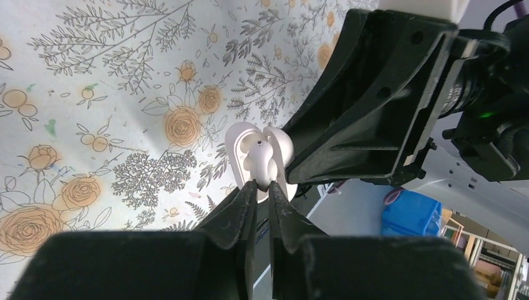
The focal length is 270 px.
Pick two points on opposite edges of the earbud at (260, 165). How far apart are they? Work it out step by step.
Physical span ≈ 1.8 cm
Edges: (249, 169), (275, 162)
Apparent span = √((275 - 249)² + (169 - 162)²) = 27 px
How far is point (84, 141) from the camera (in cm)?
21.7
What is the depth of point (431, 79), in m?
0.16
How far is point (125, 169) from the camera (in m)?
0.24
